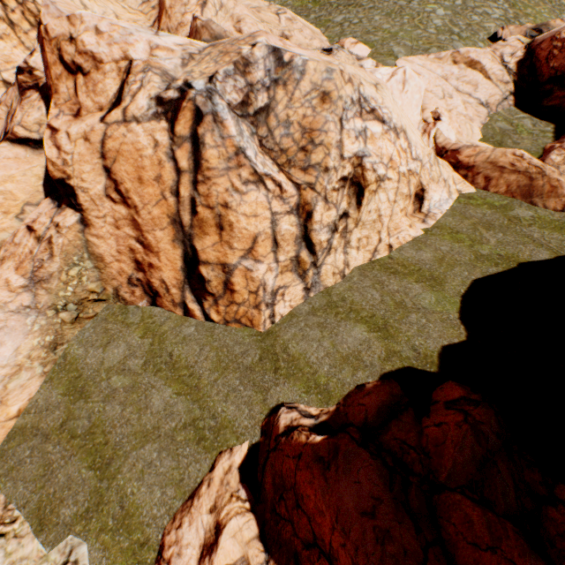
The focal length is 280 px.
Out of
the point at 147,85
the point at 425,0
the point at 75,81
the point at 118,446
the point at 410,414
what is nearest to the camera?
the point at 410,414

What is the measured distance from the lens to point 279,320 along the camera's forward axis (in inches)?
426

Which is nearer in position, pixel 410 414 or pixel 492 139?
pixel 410 414

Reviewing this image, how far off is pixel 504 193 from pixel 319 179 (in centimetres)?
1070

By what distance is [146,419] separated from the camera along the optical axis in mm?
9000

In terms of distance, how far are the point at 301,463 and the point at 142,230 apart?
364 inches

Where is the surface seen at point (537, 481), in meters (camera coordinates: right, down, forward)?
(5.76, 4.50, 6.39)

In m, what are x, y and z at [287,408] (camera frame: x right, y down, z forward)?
(0.14, 3.75, 8.43)

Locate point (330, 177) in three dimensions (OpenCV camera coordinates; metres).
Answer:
(1.63, -3.55, 9.59)

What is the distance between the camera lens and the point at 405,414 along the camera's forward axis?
802 centimetres

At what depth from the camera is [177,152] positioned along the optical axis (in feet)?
30.9

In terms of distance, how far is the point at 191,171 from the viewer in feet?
31.1

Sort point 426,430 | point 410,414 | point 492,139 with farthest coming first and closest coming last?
point 492,139 → point 410,414 → point 426,430

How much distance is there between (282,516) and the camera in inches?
271

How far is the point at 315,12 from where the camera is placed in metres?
28.6

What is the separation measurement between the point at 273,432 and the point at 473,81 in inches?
987

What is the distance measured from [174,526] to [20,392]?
7222 millimetres

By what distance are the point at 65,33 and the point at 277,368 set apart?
13.9 m

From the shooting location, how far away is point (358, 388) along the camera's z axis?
873 cm

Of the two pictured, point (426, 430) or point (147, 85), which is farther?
point (147, 85)

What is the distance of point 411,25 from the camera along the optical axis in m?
24.1

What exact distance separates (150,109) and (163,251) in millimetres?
4708

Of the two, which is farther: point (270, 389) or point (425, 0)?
point (425, 0)
